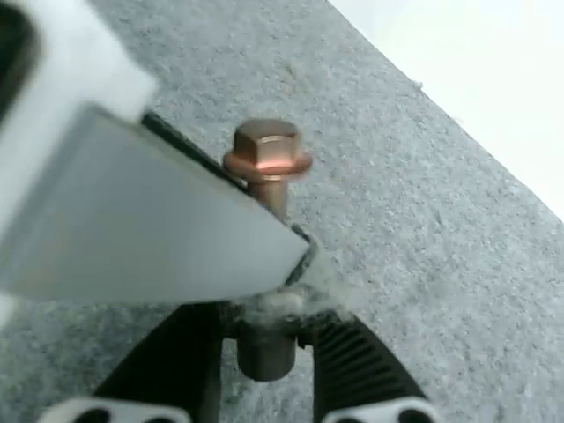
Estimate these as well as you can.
For this image, is the sleeve at (x=264, y=356) less than 30 centimeters away from the camera? Answer in JSON. -> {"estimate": true}
At what distance from the camera does the point at (x=127, y=283) appear? Report lengths in centimeters. Answer in JSON. -> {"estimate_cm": 6.6}
I'd like to know which is nearer the camera: the point at (x=401, y=168) or the point at (x=198, y=233). Answer in JSON. -> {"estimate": "point at (x=198, y=233)"}
Please estimate how far the sleeve at (x=264, y=356) lies from the point at (x=298, y=285). Report lengths in centimeters. Answer in JSON. -> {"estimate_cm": 2.4}
